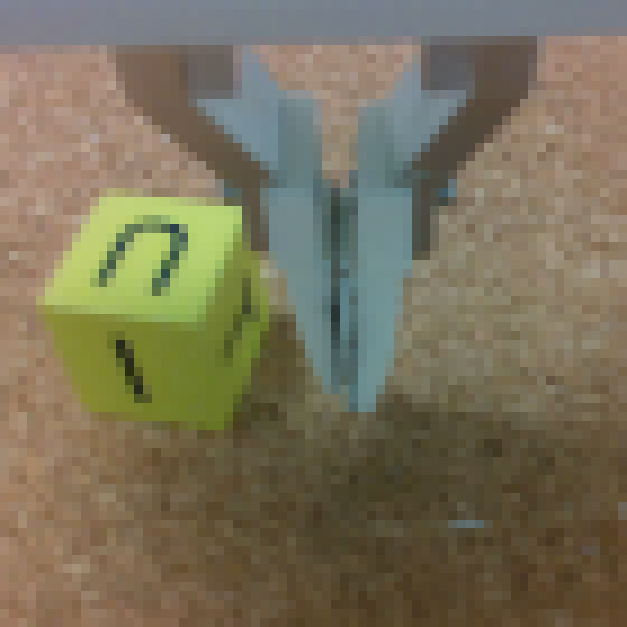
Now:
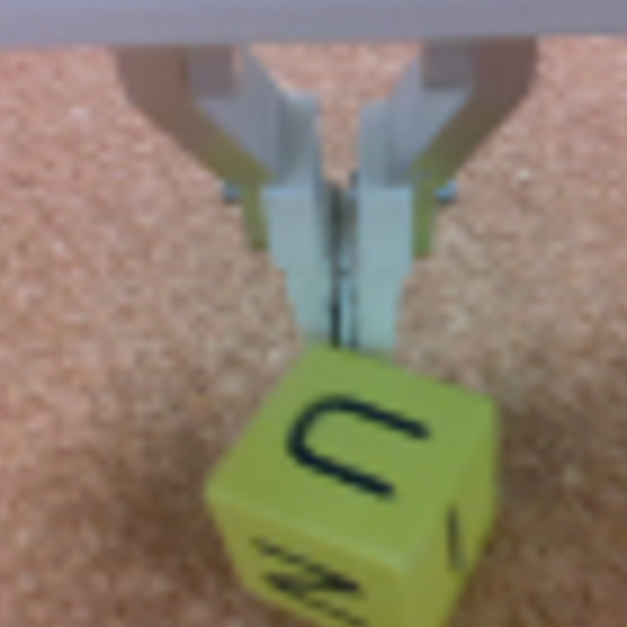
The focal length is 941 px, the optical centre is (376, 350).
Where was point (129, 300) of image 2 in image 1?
out of view
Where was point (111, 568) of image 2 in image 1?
out of view
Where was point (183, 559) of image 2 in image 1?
out of view
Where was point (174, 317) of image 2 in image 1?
out of view
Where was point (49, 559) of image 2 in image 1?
out of view
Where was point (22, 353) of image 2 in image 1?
out of view
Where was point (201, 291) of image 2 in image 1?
out of view
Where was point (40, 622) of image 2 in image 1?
out of view
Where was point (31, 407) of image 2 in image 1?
out of view
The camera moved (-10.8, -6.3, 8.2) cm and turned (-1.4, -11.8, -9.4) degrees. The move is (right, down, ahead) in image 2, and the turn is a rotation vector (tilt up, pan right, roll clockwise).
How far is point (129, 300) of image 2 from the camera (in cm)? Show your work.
In image 1: out of view, so can't triangulate
Depth ≈ 22.1 cm
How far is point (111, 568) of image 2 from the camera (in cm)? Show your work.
In image 1: out of view, so can't triangulate
Depth ≈ 17.6 cm
